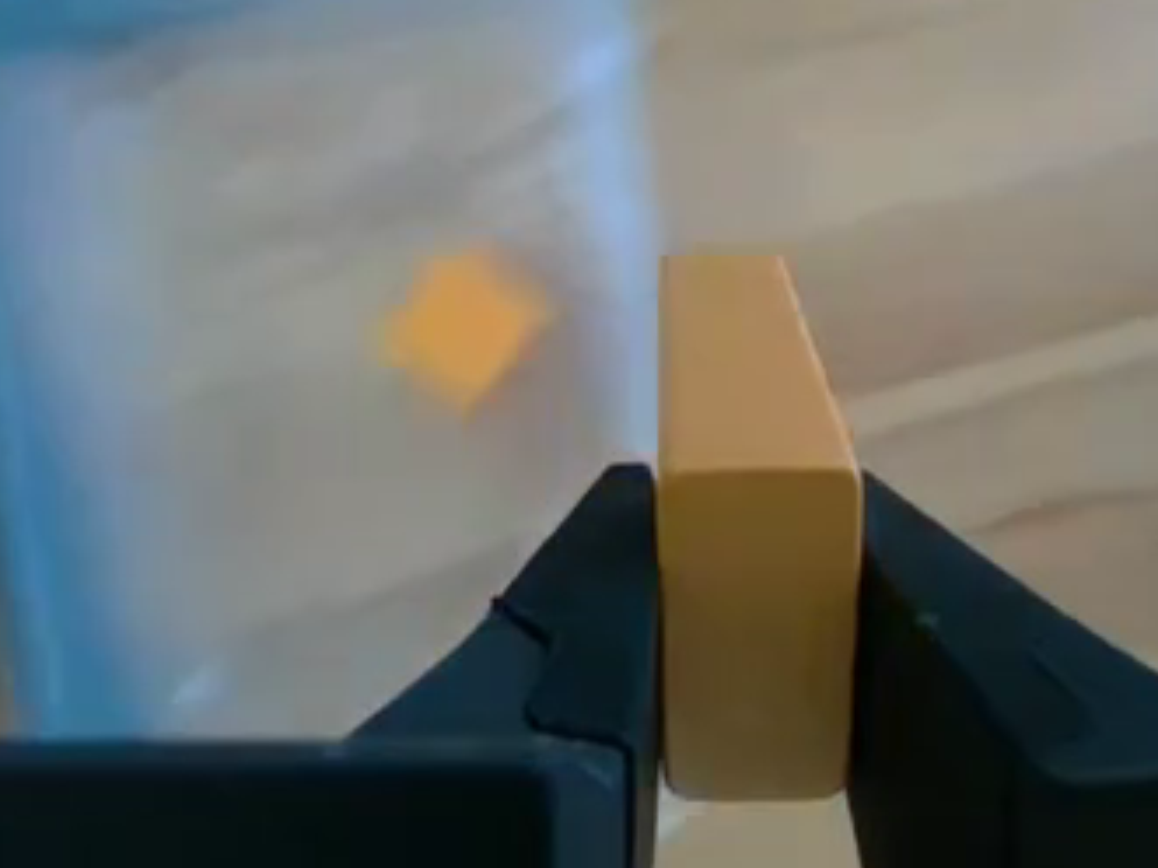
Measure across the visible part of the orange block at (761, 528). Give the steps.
Physical size ≈ 1.5 cm
Opposite edges: (659, 528), (862, 528)
Size in the image = 862 - 659 = 203 px
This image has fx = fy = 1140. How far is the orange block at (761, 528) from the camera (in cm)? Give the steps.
Depth = focal length · physical size / size in the image = 1140 · 1.5 / 203 = 8.4 cm
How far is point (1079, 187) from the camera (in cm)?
32.0
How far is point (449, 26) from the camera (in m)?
0.311
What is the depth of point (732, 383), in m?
0.102
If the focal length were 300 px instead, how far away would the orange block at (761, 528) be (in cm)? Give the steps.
Depth = focal length · physical size / size in the image = 300 · 1.5 / 203 = 2.2 cm
